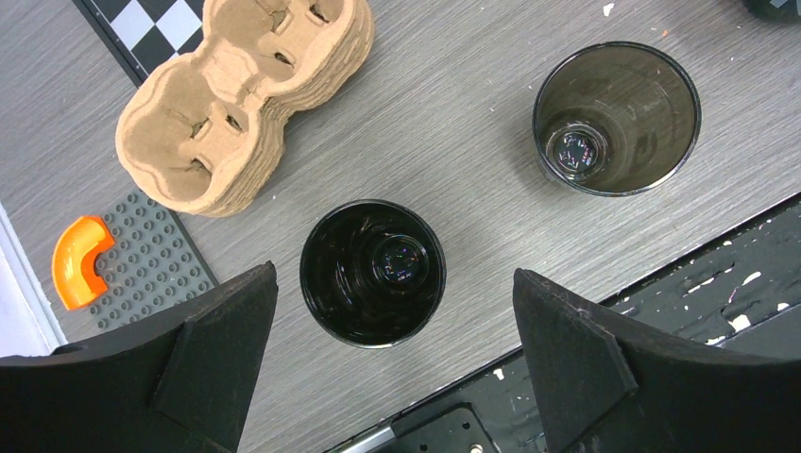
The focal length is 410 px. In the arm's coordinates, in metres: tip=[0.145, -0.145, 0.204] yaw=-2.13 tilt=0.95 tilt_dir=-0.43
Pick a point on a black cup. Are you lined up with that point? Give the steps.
Black cup: at (374, 257)
Where the gripper would land if lowered vertically: (433, 265)
Gap right in the picture: about -0.049 m
Gap up in the picture: about 0.006 m
Picture right, in the arm's axes = (cos(yaw), sin(yaw)) = (cos(-2.13), sin(-2.13)) = (-0.531, -0.848)
Picture up, in the arm's axes = (-sin(yaw), cos(yaw)) = (0.848, -0.531)
Move = gap right * picture right + gap up * picture up = -0.049 * (-0.531, -0.848) + 0.006 * (0.848, -0.531) = (0.031, 0.038) m
Target = tip + move = (0.145, -0.145) + (0.031, 0.038) = (0.176, -0.107) m
Length of the move = sqrt(0.031^2 + 0.038^2) = 0.049 m
Lined up (within 0.02 m)? 0.049 >= 0.02, so no
